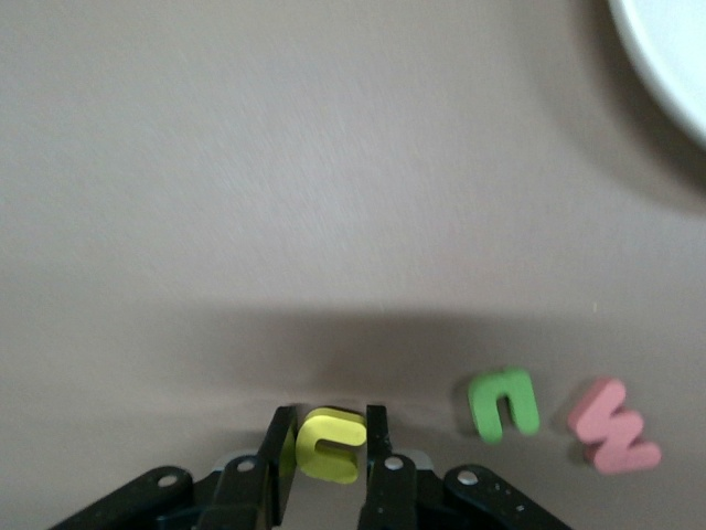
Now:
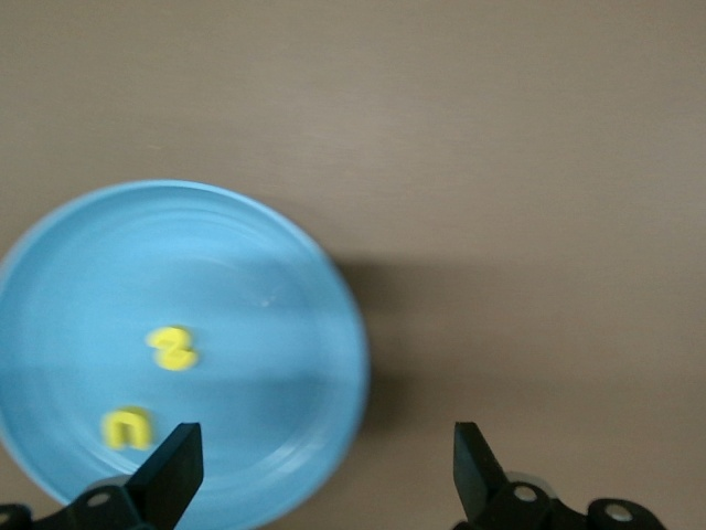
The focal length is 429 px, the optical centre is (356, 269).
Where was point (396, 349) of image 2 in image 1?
out of view
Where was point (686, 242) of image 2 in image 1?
[153, 131]
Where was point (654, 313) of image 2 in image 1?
[109, 242]
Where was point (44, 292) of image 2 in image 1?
out of view
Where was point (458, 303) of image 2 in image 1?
out of view
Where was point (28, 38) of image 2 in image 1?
out of view
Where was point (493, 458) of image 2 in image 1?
on the gripper
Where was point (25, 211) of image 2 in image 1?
out of view
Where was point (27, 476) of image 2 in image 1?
out of view
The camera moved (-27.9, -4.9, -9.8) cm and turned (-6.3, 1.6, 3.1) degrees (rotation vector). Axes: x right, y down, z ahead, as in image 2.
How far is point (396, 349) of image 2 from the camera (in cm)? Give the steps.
Match in image 1: out of view, so can't triangulate
Depth ≈ 25.1 cm
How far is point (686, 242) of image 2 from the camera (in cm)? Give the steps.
Match in image 1: (153, 131)
Lens distortion: small
With the camera's turn undone = (153, 131) rotated by (6.3, -1.6, -3.1) degrees = (120, 87)
Shift in x = 120 - 686 = -566 px
Pixels from centre = 120 - 356 = -236 px
Depth = (focal length × move right - pixels from centre × move ahead) / shift = (429 × (-27.9) - (-236) × (-9.8)) / (-566) = (-11969.1 - 2312.8) / (-566) = -14281.9 / (-566) = 25.2 cm
